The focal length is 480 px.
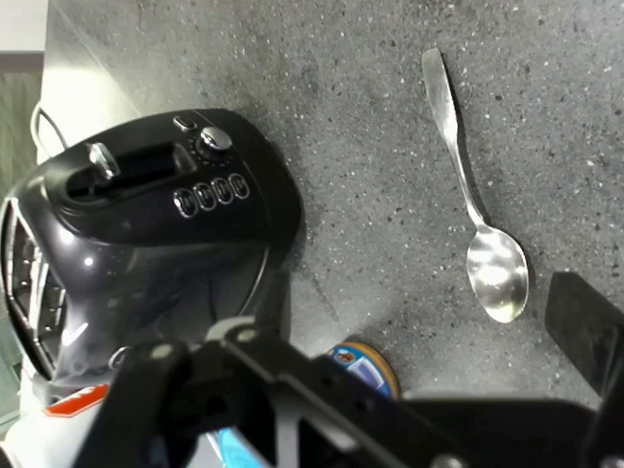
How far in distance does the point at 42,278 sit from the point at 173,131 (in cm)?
14.3

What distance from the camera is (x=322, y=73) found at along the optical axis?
0.352m

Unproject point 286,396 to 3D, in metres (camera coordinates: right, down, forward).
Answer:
(-0.005, 0.031, 0.092)

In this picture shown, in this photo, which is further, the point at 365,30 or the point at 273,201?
the point at 273,201

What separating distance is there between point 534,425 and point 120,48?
22.65 inches

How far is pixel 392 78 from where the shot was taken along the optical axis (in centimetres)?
31.4

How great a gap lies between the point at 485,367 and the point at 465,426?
0.252m

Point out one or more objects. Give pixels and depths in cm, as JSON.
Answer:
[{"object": "spoon", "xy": [499, 273], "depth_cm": 29.0}]

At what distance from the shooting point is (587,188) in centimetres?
24.9

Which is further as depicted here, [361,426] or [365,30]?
[365,30]

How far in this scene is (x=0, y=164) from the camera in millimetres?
4256

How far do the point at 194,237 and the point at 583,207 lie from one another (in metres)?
0.249

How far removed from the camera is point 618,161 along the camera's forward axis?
0.776ft

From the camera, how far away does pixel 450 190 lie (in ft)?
0.996

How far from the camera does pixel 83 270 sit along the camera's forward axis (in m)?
0.323

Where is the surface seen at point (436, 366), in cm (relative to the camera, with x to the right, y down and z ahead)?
(9.1, 9.7, 34.4)

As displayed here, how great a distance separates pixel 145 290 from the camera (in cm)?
35.1

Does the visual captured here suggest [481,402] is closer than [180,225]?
Yes
